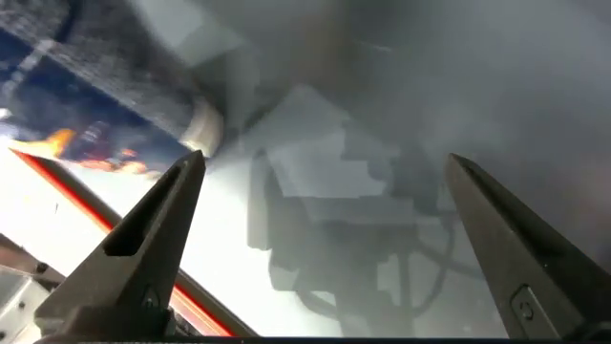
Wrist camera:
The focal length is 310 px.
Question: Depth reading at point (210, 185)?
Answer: That's 19.5 cm.

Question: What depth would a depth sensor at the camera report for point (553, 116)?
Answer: Roughly 21.0 cm from the viewpoint.

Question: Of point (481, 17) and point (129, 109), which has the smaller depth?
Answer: Pretty sure it's point (129, 109).

